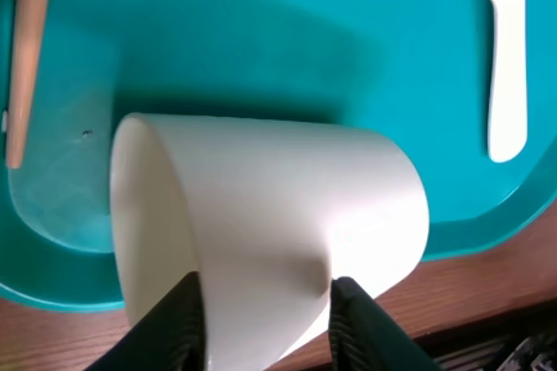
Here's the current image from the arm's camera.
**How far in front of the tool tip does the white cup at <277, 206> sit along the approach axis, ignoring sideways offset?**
~0.5 in

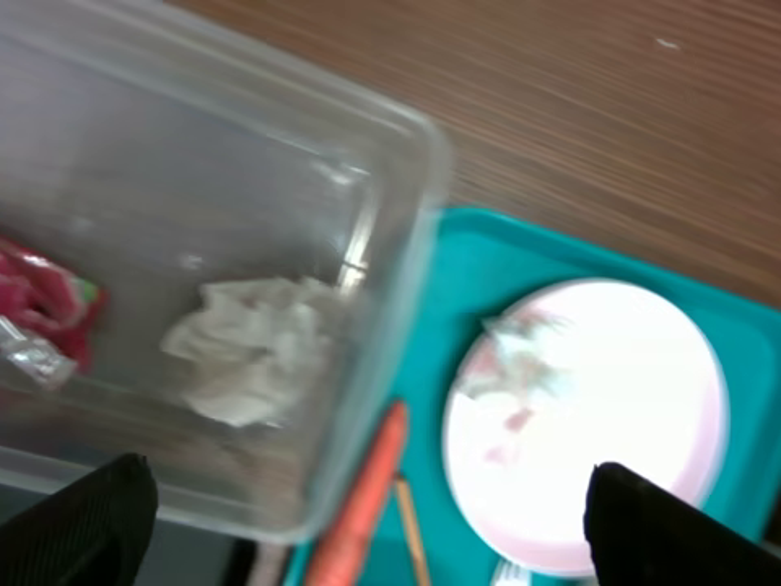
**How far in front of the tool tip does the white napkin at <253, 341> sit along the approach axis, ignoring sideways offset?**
~6.3 in

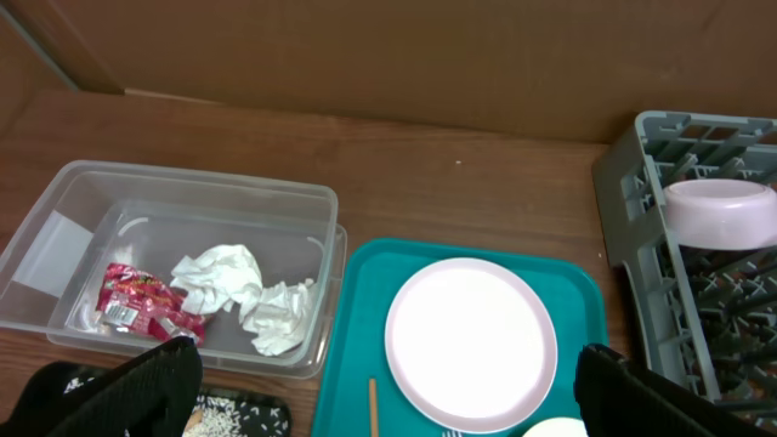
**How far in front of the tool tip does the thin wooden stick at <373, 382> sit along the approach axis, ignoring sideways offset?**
~9.1 in

